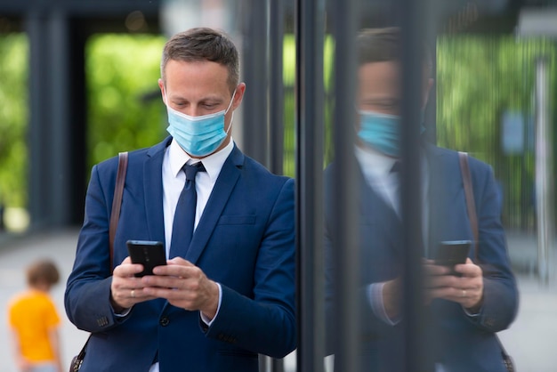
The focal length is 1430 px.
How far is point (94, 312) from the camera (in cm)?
272.9
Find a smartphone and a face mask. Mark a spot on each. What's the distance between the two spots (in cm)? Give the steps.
Smartphone: pixel (147, 254), depth ≈ 257.9 cm
Face mask: pixel (198, 130), depth ≈ 281.3 cm
Difference in the image plane ≈ 24.6 cm
Depth difference = 281.3 - 257.9 = 23.4 cm
Distance = √(difference in the image plane² + depth difference²) = √(24.6² + 23.4²) = 34.0 cm
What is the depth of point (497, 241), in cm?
211.5
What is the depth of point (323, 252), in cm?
256.0
